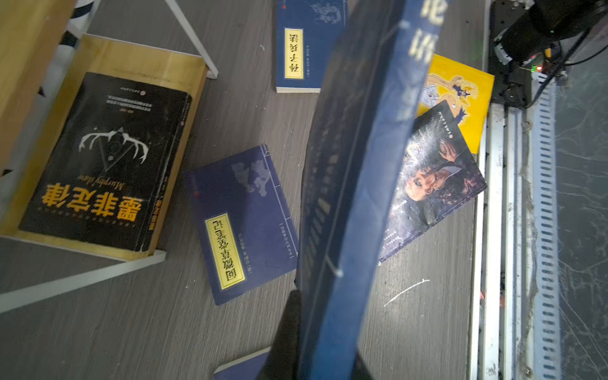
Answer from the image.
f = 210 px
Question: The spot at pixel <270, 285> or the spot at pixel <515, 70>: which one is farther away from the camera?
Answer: spot at pixel <515, 70>

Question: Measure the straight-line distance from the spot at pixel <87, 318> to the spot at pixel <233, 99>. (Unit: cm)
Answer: 36.3

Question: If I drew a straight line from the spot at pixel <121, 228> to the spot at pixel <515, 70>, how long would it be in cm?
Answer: 64.5

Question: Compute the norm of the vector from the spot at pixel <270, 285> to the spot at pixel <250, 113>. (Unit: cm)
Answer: 25.7

